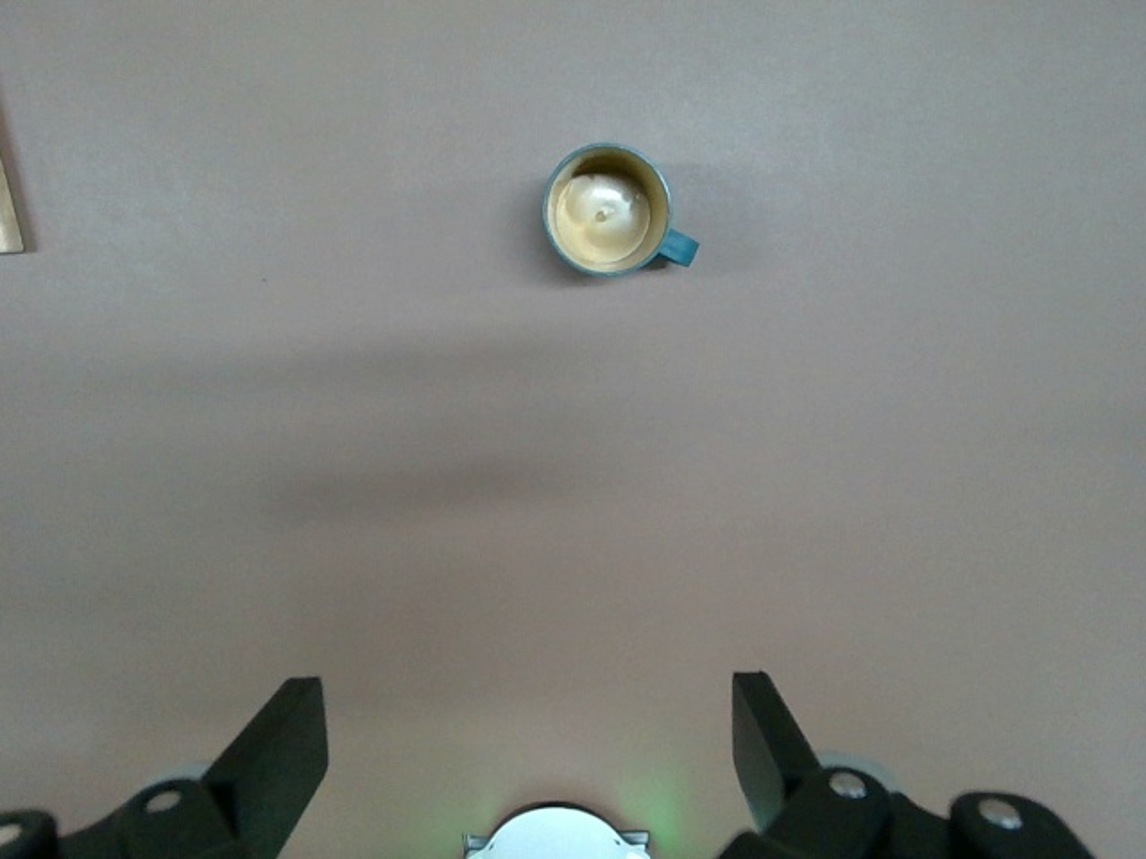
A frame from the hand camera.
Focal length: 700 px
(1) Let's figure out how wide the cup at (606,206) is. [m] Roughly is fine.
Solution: 0.09 m
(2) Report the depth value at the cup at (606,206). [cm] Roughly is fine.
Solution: 53 cm
